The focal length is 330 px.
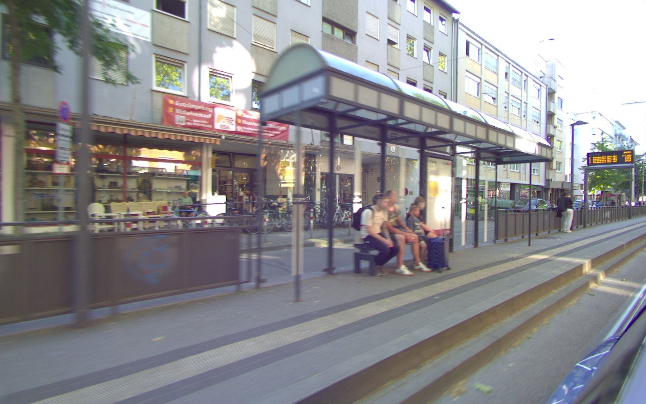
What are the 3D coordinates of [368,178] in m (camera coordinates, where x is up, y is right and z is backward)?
(1.51, 3.93, -26.35)

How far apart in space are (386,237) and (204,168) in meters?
10.0

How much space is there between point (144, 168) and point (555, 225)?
28.2m

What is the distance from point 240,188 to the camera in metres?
16.5

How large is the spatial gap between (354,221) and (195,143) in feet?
34.8

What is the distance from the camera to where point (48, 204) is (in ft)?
35.2

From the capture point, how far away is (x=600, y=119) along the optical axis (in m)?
58.9

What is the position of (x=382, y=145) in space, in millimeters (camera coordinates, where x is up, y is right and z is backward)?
(936, 1172, -6158)

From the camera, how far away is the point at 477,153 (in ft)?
28.6

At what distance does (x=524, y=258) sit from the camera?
654cm

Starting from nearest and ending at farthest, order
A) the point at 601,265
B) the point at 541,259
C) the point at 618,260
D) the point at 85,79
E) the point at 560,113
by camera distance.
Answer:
1. the point at 85,79
2. the point at 541,259
3. the point at 601,265
4. the point at 618,260
5. the point at 560,113

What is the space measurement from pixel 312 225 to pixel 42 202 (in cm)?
899

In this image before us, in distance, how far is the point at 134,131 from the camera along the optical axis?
1036 centimetres

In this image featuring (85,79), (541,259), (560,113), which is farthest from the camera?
(560,113)

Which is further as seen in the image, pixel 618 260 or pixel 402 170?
pixel 618 260

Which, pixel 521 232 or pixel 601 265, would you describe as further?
pixel 521 232

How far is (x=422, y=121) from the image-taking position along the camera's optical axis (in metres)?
4.67

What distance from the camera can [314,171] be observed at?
670 inches

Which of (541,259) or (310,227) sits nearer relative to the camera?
(541,259)

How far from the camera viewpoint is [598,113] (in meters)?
58.9

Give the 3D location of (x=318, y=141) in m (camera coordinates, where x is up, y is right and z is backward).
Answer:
(2.77, -0.01, -17.07)

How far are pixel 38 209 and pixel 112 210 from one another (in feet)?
6.63

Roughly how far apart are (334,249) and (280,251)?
4.71 feet
